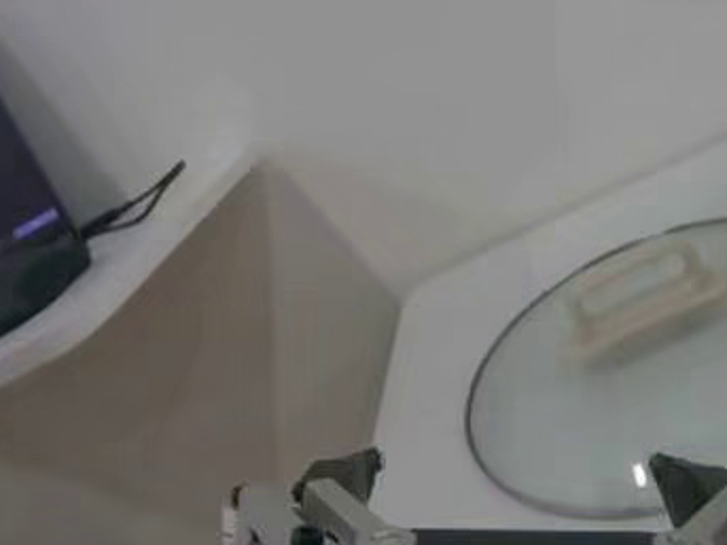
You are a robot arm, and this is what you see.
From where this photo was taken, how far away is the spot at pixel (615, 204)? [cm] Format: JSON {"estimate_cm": 63.2}
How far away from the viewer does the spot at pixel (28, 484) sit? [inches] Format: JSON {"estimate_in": 38.0}
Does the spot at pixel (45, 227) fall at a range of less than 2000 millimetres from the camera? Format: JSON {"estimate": true}
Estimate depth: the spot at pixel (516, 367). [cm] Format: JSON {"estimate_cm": 49.4}
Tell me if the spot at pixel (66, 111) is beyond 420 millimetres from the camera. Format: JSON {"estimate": true}
